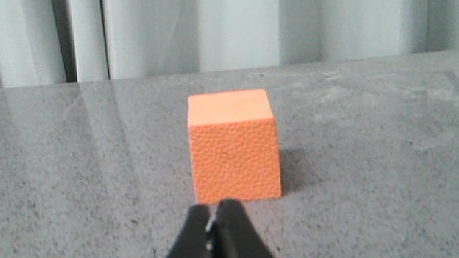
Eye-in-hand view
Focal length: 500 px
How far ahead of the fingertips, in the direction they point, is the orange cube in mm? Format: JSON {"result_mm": 206}
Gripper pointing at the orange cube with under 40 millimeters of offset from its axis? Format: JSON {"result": false}
